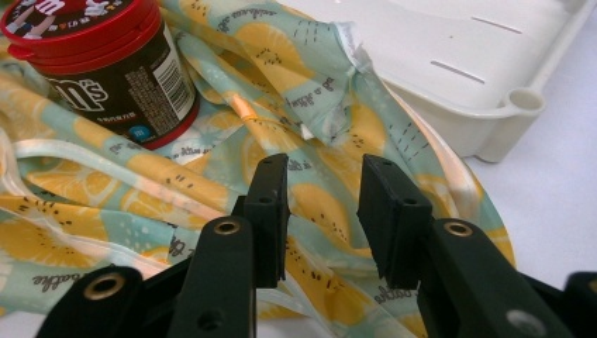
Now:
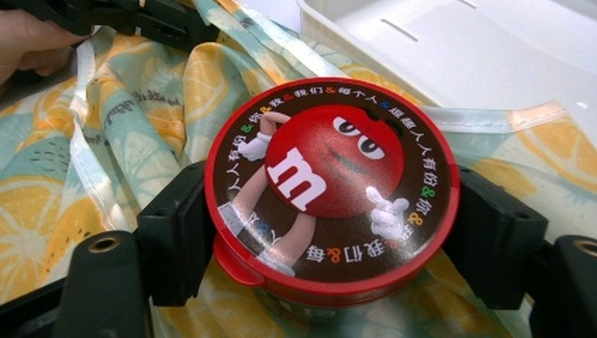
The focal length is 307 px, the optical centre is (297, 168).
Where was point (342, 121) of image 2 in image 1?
out of view
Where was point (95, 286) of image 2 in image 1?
on the gripper
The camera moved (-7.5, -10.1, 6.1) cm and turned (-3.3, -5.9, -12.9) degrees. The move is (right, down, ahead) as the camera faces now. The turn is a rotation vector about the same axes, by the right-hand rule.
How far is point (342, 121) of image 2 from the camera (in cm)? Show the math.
Match in image 1: out of view, so can't triangulate
Depth by eye ≈ 7.9 cm
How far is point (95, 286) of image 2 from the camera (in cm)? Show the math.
Match in image 1: it moves with the camera, so can't triangulate
Depth by eye ≈ 5.3 cm
